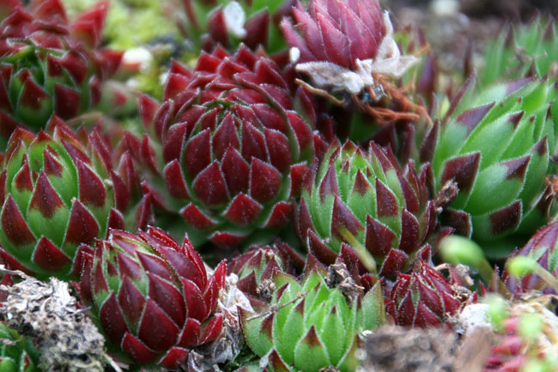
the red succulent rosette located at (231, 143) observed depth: 18.7 cm
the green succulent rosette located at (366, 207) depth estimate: 17.6 cm
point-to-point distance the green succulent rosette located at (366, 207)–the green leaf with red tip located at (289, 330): 2.8 cm
